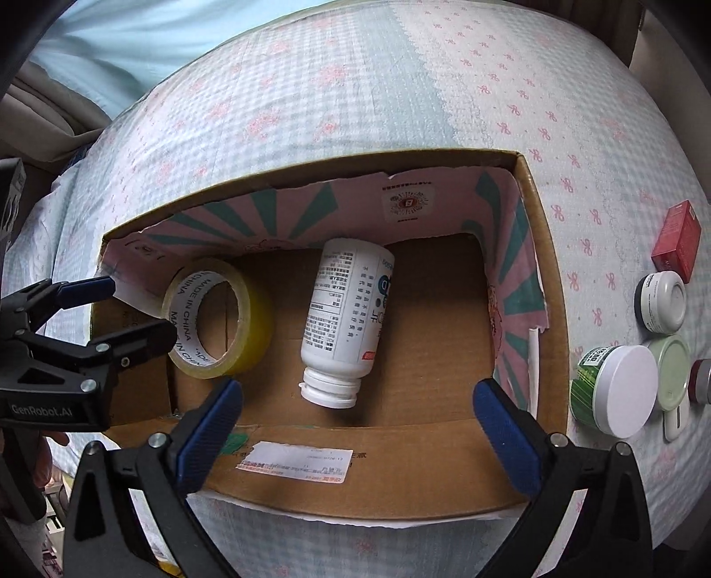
1. how far is the spot at (302, 105) from the spot at (565, 429) in real life
Answer in centimetres. Digits only.
35
2. I'd like the distance from the camera to the spot at (143, 177). Answer in centimetres. Digits only.
29
3. Give me the direct distance from the spot at (288, 349) to the spot at (532, 106). Answer in centimetres. Digits only.
35
4. Compute the depth of the spot at (520, 483) in camera coordinates. Answer in centimetres. Digits only.
6
5. Find the real distance, not the image one, between the spot at (395, 326) and the spot at (143, 177). Answer in centimetres. Digits only.
44
6. Please tell me the depth of the spot at (288, 349) as seen from the camera. Answer in centimetres. Digits only.
21
7. What's the range from the camera to the spot at (395, 326), in centimetres? Digits only.
19
